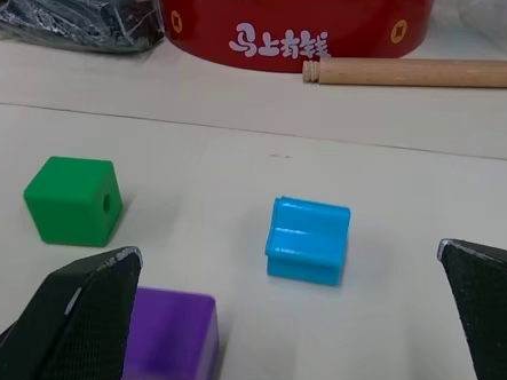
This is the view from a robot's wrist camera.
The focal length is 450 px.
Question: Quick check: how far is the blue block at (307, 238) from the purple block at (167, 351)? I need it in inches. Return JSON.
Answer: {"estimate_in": 3}

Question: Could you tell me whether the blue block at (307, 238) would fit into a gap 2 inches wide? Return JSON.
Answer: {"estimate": true}

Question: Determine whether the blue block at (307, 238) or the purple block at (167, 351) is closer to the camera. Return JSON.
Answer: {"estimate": "purple block"}

